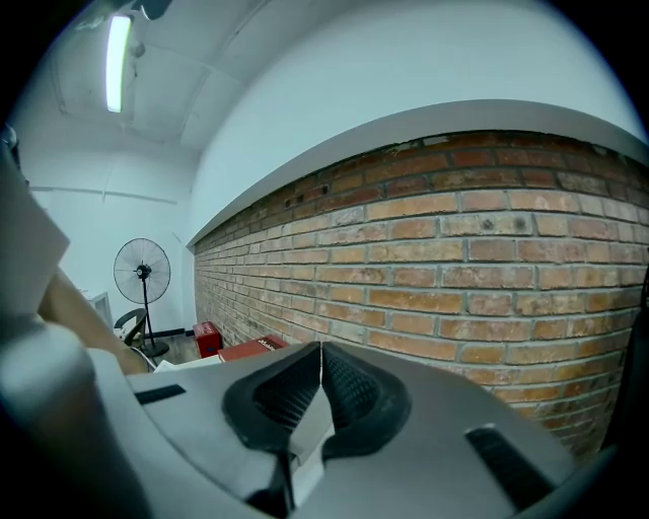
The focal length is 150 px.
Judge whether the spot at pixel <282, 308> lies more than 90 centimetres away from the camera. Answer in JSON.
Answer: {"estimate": false}
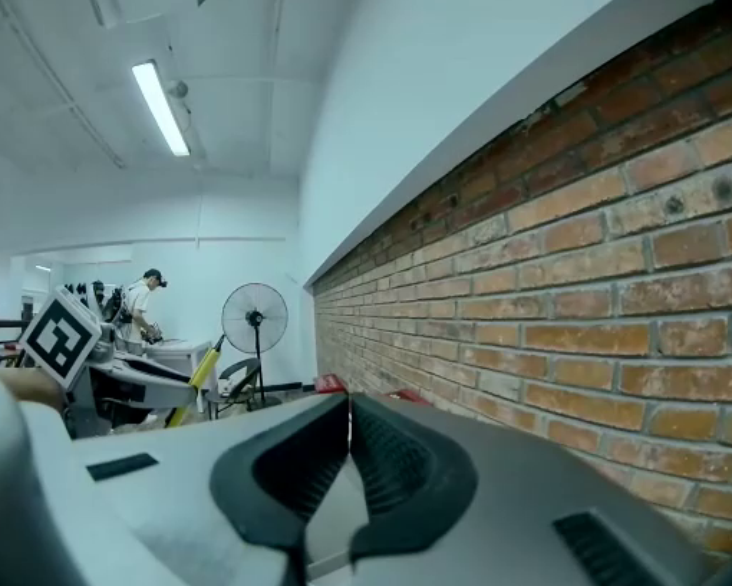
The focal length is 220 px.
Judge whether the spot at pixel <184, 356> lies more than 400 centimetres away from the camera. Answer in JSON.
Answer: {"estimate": false}
